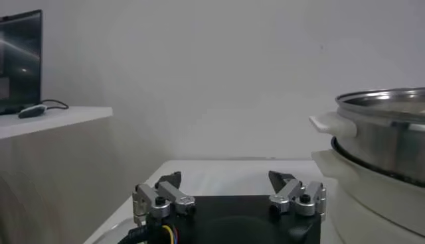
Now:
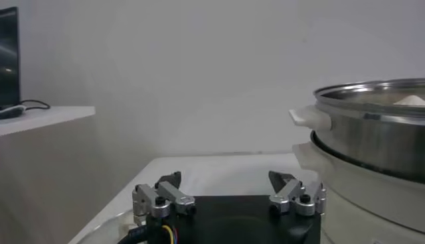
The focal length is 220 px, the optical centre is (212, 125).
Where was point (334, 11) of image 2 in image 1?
[354, 16]
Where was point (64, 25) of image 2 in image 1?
[83, 28]
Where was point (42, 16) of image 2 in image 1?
[64, 20]
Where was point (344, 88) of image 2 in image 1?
[368, 95]
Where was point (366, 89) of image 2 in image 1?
[392, 96]
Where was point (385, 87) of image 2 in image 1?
[411, 94]
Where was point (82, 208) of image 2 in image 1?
[94, 207]
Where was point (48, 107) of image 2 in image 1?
[66, 107]
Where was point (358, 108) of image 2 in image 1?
[384, 115]
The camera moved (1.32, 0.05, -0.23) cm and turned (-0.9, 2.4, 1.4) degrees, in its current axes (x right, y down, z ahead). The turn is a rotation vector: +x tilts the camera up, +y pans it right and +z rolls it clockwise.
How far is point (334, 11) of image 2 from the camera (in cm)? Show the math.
Same point in image 1: (354, 16)
Lens distortion: small
Corrected for the turn = (354, 16) rotated by (0.9, -2.4, -1.4) degrees = (340, 11)
Disparity in x = 340 − 334 = 6 px, too small to triangulate
Depth ≈ 56.2 cm
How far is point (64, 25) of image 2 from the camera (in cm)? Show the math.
Same point in image 1: (83, 28)
Lens distortion: small
Corrected for the turn = (83, 28) rotated by (0.9, -2.4, -1.4) degrees = (67, 25)
Disparity in x = 67 − 64 = 3 px, too small to triangulate
Depth ≈ 66.8 cm
